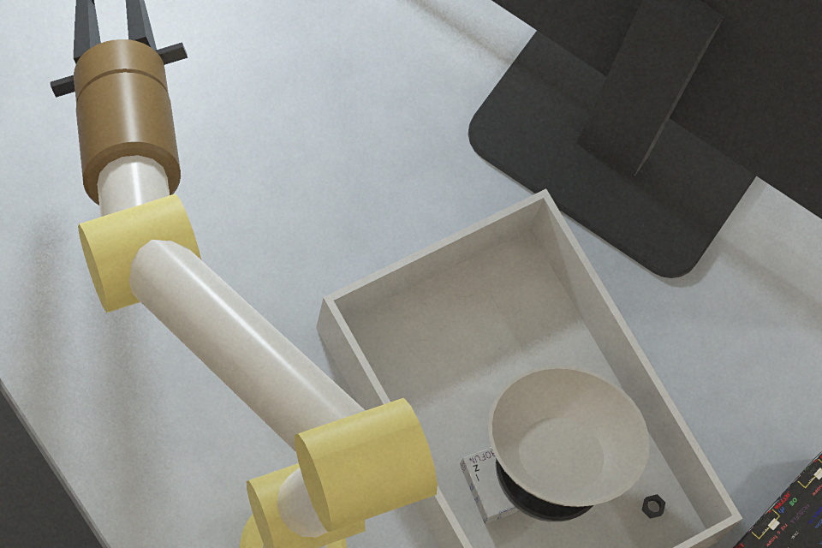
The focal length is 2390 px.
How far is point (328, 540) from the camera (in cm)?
167.4
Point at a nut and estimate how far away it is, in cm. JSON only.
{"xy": [658, 501], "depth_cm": 187.7}
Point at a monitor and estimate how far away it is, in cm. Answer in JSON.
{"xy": [657, 72], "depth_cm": 179.0}
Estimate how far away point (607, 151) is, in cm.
194.8
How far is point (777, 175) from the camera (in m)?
1.869
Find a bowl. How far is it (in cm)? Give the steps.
Pixel: (568, 436)
Edges: (512, 379), (624, 491)
Size in pixels = sqrt((624 - 512)**2 + (491 - 379)**2) = 158 px
Real size ~ 12.2 cm
Distance = focal length * real size / size in pixels = 2390 * 12.2 / 158 = 184.5 cm
